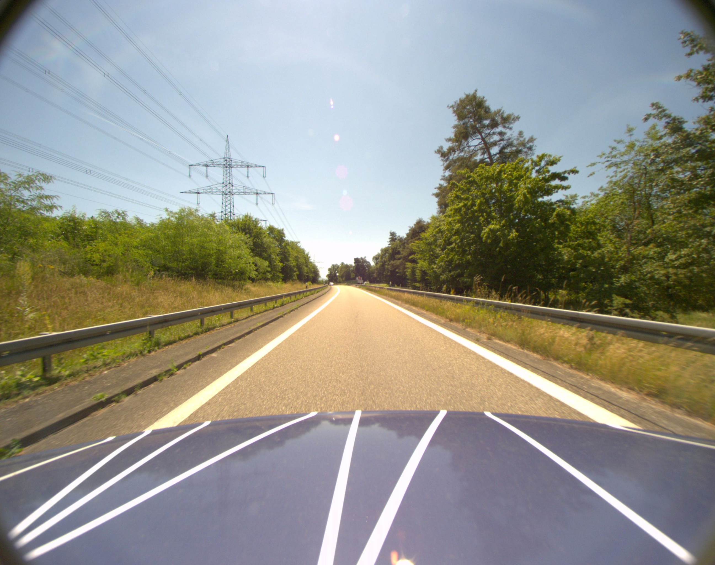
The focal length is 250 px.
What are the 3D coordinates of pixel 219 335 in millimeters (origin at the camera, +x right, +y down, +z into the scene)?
(-4292, 1525, 7727)

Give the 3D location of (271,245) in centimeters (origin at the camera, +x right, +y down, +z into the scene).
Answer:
(-1175, -535, 3360)

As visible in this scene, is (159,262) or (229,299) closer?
(229,299)

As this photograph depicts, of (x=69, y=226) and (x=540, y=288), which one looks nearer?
(x=540, y=288)

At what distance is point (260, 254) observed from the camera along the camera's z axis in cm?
3410

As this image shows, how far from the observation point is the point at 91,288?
30.0 feet

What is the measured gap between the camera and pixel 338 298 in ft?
80.3

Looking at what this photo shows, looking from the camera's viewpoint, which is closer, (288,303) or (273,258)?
(288,303)

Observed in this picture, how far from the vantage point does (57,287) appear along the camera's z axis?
8.15 metres

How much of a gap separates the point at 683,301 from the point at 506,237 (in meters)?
12.0

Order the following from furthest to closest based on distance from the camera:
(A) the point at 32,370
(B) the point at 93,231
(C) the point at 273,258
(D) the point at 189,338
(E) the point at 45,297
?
1. (C) the point at 273,258
2. (B) the point at 93,231
3. (E) the point at 45,297
4. (D) the point at 189,338
5. (A) the point at 32,370

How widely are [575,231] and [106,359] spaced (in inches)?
637

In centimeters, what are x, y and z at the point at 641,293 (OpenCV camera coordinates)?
(917, 27, 814)

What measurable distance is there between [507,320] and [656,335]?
10.5ft

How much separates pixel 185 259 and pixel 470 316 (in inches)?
707

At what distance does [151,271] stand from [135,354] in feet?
35.0

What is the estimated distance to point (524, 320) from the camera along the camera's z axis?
5975 millimetres

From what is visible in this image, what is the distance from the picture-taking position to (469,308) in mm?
8364

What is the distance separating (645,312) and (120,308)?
59.2ft

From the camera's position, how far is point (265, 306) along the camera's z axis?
13736 mm

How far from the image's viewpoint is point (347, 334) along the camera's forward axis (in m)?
7.96

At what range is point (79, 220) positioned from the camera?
47.0 ft

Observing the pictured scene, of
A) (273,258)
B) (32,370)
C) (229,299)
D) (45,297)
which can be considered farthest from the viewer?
(273,258)
